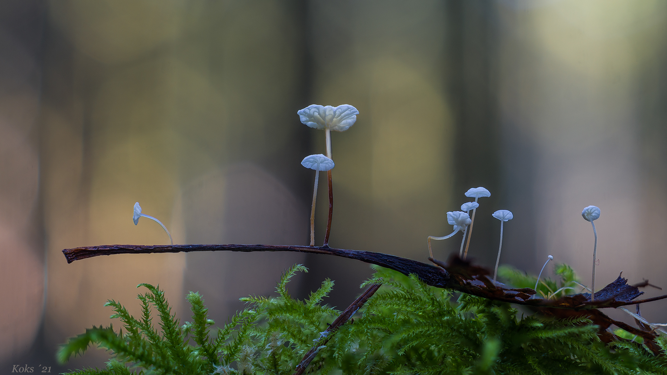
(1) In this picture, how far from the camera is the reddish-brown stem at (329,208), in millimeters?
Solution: 47
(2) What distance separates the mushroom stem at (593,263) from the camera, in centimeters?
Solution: 4.9
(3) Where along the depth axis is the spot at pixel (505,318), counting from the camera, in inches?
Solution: 2.0
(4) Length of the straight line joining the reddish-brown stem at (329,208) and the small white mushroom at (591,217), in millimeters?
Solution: 37
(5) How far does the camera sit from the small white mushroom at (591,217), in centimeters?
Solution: 4.9
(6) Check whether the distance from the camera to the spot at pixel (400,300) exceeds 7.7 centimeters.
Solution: No.
